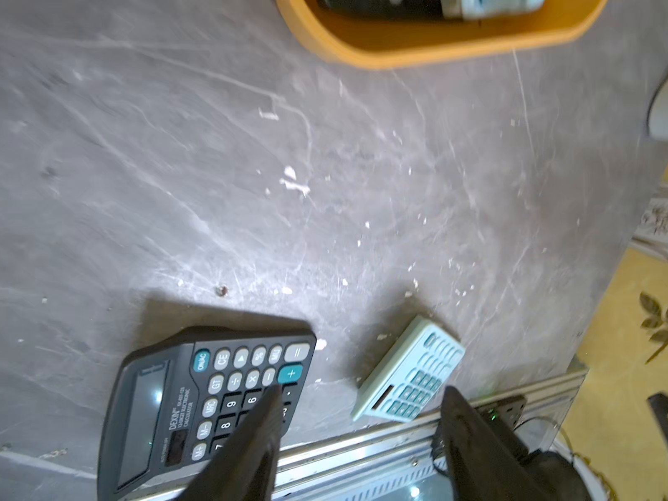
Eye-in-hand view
Q: is the point at (x=376, y=313) further away than 10 cm from cam
[1] No
[2] Yes
A: 2
Q: Tell me the distance from the viewpoint to the point at (x=623, y=204).
[1] 39.8 cm
[2] 73.4 cm
A: 1
Q: Measure the point at (x=564, y=434) to the point at (x=30, y=18), straight line.
[1] 61.2 cm
[2] 97.3 cm
A: 2
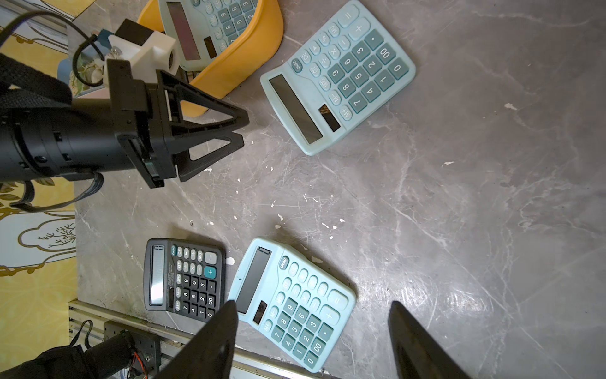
Q: is the point at (x=189, y=253) further away than 60 cm from cam
[1] Yes
[2] No
A: 2
Q: Tell me the distance from the viewpoint to the point at (x=530, y=274).
[1] 32.6 cm
[2] 19.8 cm
A: 2
Q: Measure the point at (x=349, y=270) to the point at (x=363, y=115), straight line.
[1] 17.6 cm
[2] 4.0 cm
[3] 8.4 cm
[4] 1.9 cm
A: 1
